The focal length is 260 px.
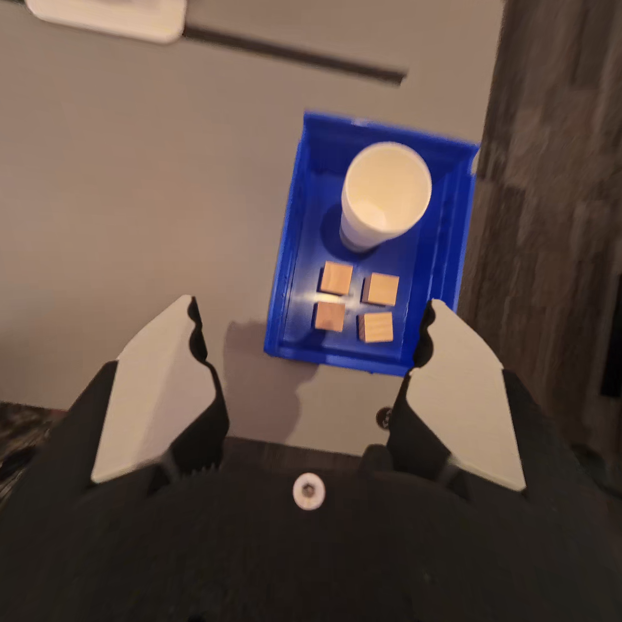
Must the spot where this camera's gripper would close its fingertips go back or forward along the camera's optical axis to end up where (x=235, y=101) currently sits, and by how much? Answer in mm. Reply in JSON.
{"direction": "forward", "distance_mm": 254}

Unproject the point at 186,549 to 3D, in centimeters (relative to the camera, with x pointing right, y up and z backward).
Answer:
(-2.0, -3.8, -4.2)

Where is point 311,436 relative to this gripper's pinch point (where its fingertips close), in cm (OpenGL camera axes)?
(0.1, -20.0, -25.4)

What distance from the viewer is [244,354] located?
395 millimetres

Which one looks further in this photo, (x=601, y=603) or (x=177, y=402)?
(x=177, y=402)

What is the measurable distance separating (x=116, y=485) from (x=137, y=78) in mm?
558

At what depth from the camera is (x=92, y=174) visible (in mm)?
388

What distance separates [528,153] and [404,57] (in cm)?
120.2

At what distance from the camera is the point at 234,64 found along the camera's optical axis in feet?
1.306

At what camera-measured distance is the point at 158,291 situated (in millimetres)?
390

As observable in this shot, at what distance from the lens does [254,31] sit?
40.0 centimetres

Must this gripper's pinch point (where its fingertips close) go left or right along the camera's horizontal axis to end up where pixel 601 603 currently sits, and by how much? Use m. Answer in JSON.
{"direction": "right", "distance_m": 0.045}

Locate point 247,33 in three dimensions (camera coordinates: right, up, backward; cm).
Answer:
(-9.8, 42.4, -39.9)

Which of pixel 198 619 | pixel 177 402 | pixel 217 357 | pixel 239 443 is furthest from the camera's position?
pixel 239 443

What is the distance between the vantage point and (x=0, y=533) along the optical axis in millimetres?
47

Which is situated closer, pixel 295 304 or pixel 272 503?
pixel 272 503

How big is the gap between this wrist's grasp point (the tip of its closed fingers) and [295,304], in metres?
0.255

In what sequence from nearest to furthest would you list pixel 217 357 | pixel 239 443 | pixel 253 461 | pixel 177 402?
pixel 177 402, pixel 217 357, pixel 239 443, pixel 253 461

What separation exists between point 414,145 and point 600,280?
1.503 m

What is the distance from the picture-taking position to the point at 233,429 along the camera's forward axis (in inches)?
15.47

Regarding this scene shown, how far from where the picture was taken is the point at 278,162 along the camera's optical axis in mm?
401

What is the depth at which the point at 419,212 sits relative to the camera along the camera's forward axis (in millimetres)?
271

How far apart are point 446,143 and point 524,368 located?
127.9 centimetres

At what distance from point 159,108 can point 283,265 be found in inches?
12.84

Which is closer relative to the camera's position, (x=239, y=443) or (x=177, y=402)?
(x=177, y=402)

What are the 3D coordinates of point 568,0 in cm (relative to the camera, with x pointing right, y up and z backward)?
(119.1, 143.6, -120.6)

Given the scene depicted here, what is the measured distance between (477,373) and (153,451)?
0.090 metres
